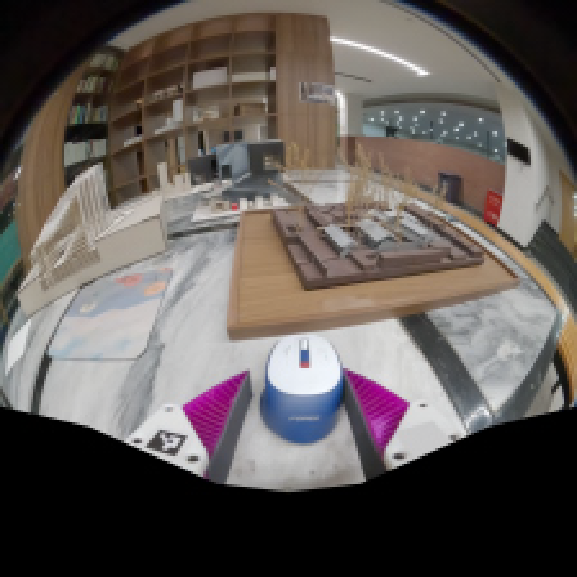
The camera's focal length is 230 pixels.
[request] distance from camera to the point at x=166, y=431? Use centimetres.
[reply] I'd estimate 7.5 cm.
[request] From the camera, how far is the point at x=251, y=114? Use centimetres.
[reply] Roughly 224.3 cm.
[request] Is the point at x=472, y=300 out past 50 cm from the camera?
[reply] nope
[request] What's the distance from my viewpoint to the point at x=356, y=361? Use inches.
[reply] It's 8.5 in away.
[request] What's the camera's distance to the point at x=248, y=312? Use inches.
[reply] I'd say 10.5 in.
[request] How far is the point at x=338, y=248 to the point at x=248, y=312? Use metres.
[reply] I get 0.170 m.
